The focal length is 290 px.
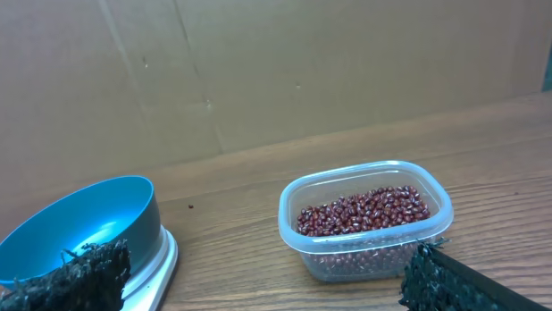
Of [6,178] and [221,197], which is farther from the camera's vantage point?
[6,178]

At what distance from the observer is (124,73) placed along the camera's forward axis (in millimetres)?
578

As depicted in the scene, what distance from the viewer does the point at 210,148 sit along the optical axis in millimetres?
645

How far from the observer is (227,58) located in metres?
0.56

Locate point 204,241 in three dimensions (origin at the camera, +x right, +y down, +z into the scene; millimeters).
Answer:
(-96, 117, 392)

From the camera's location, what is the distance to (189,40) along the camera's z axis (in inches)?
21.54

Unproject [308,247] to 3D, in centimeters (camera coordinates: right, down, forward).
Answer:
(2.8, 8.0, 25.2)

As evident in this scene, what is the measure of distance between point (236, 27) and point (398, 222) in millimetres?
440

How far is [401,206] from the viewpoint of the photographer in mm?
295

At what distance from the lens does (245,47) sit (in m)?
0.55

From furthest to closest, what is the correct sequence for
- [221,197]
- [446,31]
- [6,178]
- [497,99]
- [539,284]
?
1. [6,178]
2. [497,99]
3. [446,31]
4. [221,197]
5. [539,284]

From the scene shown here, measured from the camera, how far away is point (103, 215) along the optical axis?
0.39 m

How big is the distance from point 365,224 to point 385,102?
375mm

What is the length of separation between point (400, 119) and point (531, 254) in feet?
1.21

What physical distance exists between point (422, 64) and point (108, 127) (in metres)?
0.66

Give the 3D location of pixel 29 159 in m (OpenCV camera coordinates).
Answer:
(-0.582, 0.010, 0.669)

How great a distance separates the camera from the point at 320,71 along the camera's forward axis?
0.57 m

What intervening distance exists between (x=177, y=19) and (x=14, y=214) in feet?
1.79

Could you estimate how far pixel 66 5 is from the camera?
52.5cm

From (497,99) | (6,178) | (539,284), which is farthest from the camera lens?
(6,178)

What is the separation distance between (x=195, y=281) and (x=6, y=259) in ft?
0.64

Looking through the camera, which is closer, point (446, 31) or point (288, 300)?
point (288, 300)

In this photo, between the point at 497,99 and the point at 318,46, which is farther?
the point at 497,99
